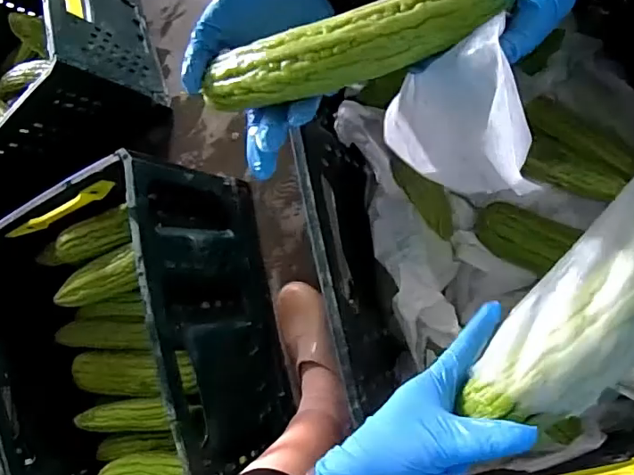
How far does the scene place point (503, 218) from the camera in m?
0.603

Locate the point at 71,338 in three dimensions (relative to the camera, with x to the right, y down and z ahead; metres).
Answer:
(-0.422, 0.149, 0.857)

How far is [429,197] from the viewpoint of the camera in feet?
2.072

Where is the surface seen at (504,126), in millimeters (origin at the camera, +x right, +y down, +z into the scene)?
(97, -61, 277)

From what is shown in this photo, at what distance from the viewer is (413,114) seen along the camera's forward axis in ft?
1.253

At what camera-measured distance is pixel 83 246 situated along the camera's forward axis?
2.535 ft

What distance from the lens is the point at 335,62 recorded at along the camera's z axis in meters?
0.318

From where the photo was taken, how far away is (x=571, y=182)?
1.959 ft

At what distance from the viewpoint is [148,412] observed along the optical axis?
0.802 m

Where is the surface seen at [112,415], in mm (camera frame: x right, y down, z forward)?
(-339, 267, 811)

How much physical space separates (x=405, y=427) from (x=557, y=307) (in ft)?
0.401

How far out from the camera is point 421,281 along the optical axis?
58.4 centimetres

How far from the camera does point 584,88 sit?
622 millimetres
